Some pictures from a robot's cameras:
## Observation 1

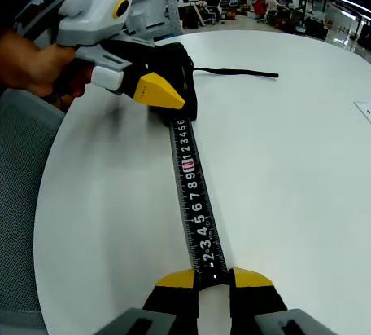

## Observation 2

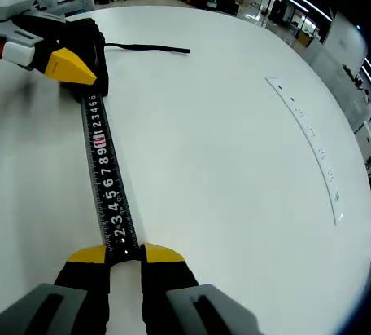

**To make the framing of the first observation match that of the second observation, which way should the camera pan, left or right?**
right

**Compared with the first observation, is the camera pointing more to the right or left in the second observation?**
right

